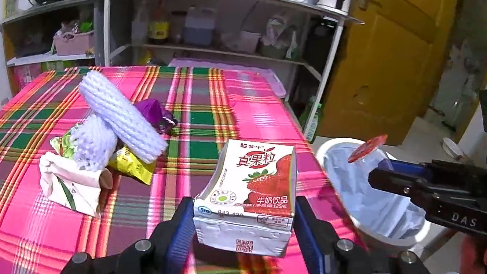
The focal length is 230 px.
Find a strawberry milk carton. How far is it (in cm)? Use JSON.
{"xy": [244, 211], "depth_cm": 10.8}
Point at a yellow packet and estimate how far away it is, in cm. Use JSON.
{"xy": [124, 161], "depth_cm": 20.6}
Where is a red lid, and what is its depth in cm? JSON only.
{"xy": [370, 145], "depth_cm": 18.5}
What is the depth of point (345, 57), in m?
1.044
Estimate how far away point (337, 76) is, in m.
1.110
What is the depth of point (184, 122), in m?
0.319
